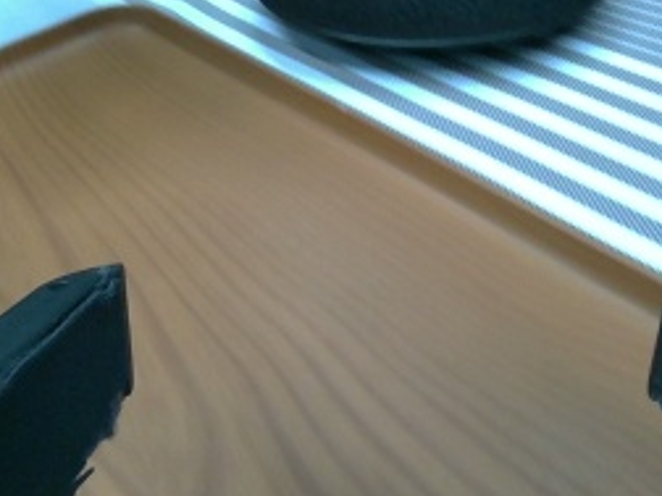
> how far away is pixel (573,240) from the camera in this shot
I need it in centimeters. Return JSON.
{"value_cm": 19.7}
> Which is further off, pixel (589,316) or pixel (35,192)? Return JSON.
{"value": "pixel (35,192)"}
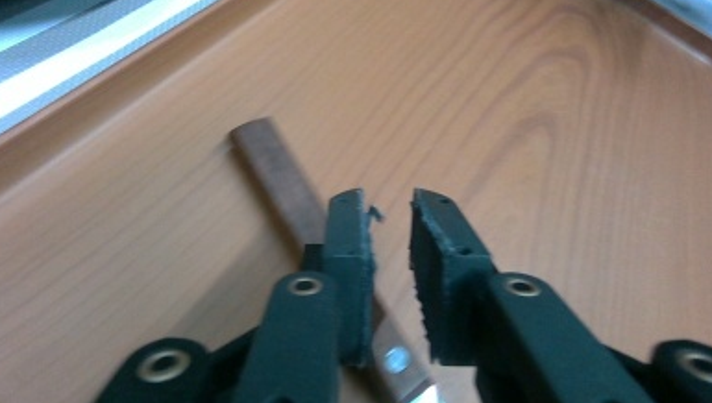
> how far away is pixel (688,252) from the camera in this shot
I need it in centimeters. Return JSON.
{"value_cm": 18.3}
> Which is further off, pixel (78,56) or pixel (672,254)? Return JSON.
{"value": "pixel (672,254)"}
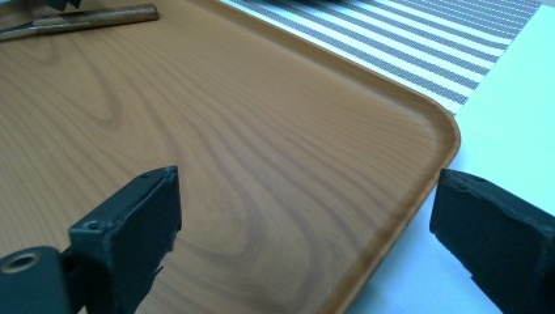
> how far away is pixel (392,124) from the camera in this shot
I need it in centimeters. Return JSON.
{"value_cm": 17.8}
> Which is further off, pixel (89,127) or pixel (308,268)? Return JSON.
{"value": "pixel (89,127)"}
